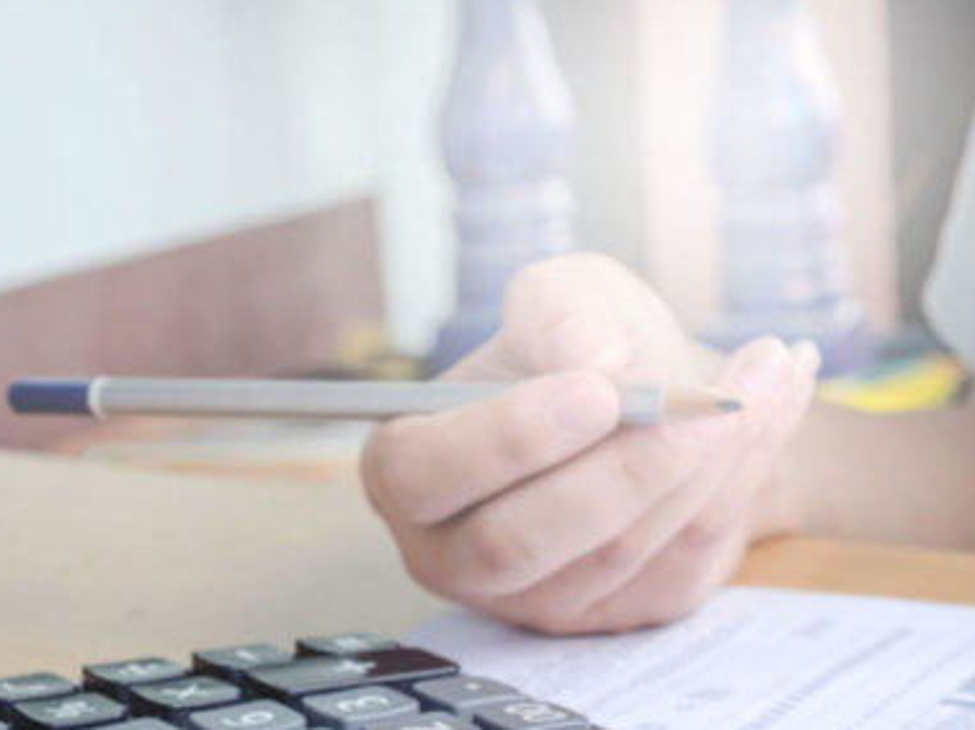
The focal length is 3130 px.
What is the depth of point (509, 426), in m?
0.63
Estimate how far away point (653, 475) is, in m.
0.64
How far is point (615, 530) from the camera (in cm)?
64.8
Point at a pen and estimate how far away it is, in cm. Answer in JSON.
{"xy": [323, 395], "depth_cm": 65.8}
